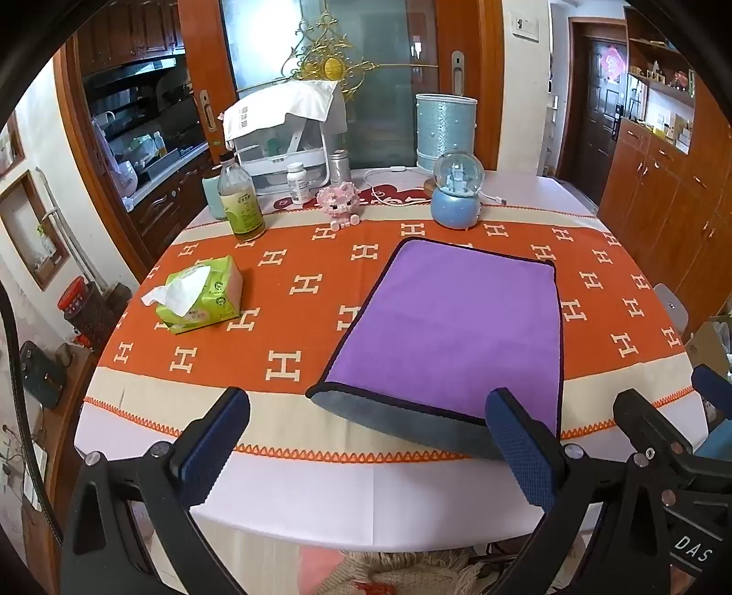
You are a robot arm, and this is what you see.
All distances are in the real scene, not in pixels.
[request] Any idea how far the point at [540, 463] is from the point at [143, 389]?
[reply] approximately 48.3 centimeters
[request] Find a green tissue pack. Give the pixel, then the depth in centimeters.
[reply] [201, 295], 36.0 centimeters
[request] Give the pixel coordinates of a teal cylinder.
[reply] [446, 131]
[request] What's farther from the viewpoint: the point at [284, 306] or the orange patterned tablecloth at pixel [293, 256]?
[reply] the orange patterned tablecloth at pixel [293, 256]
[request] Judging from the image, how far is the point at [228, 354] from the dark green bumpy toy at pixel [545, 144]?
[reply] not in this picture
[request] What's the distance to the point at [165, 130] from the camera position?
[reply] approximately 152.0 centimeters
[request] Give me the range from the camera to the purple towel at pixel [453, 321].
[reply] approximately 36.6 centimeters
